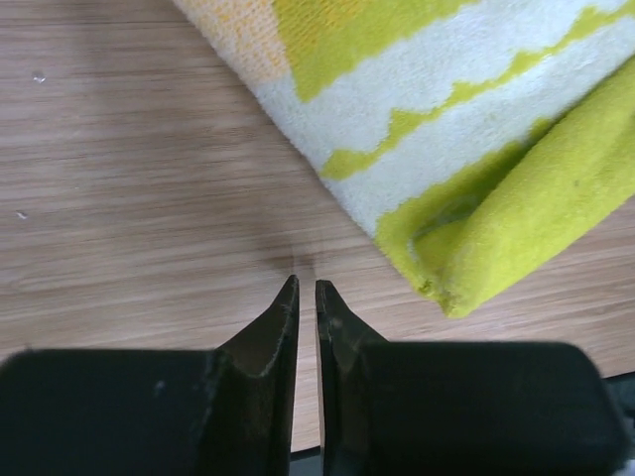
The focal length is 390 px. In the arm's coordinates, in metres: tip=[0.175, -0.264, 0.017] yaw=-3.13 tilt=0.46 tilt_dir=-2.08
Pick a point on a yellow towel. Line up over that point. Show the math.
Yellow towel: pixel (446, 116)
Going straight down, the gripper lands at: (305, 276)
Error right in the image ~ 0.042 m
Error up in the image ~ 0.064 m
Image right, in the arm's axes = (cos(yaw), sin(yaw)) = (cos(-3.13), sin(-3.13)) = (-1.000, -0.012)
Image up, in the arm's axes = (-sin(yaw), cos(yaw)) = (0.012, -1.000)
Move = error right * image right + error up * image up = 0.042 * (-1.000, -0.012) + 0.064 * (0.012, -1.000) = (-0.041, -0.065) m
New position = tip + move = (0.175, -0.264) + (-0.041, -0.065) = (0.134, -0.329) m
Length of the move = sqrt((-0.041)**2 + (-0.065)**2) = 0.077 m
Already lined up (within 0.02 m)? 0.077 >= 0.02, so no
